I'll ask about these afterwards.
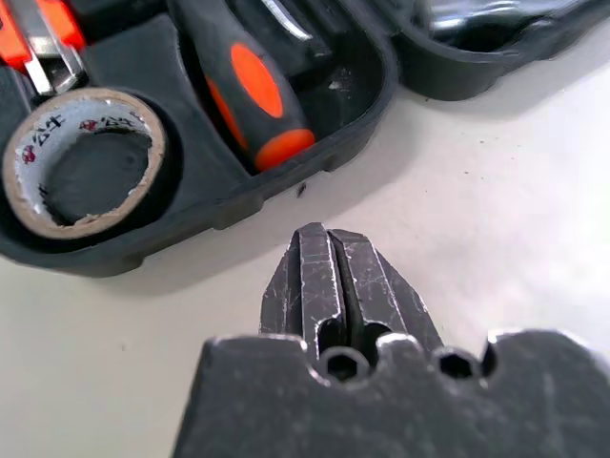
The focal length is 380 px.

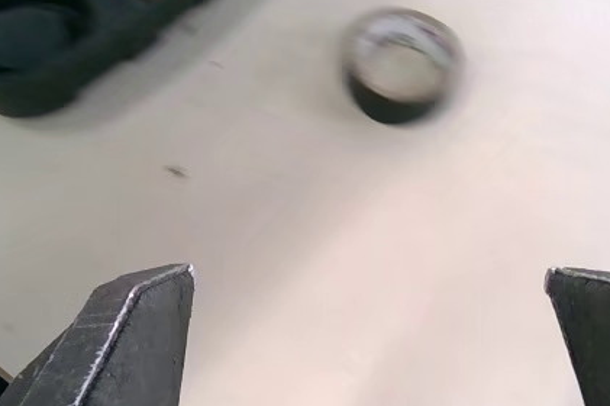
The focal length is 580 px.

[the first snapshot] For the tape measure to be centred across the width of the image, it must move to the right.
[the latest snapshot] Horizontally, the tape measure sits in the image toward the right.
